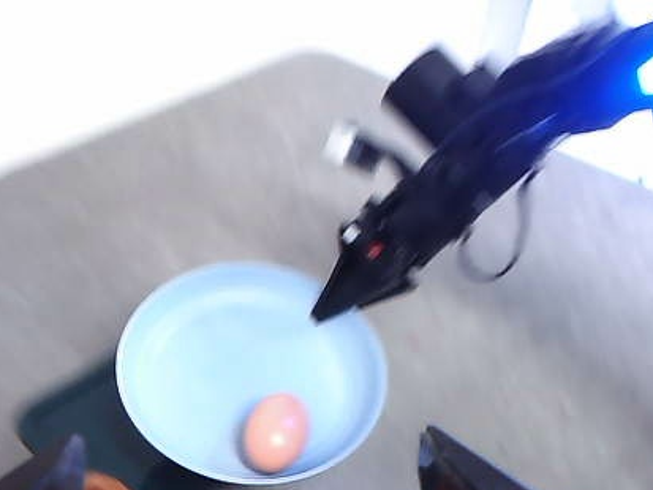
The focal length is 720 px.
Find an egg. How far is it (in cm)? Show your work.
Pixel: (275, 435)
Opposite edges: (276, 394), (276, 471)
Apparent span = 471 - 394 = 77 px
Physical span ≈ 6.2 cm
Distance = focal length * physical span / apparent span = 720 * 6.2 / 77 = 58.0 cm
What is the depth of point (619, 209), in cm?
90.5
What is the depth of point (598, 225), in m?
0.875
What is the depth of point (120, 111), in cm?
101.3
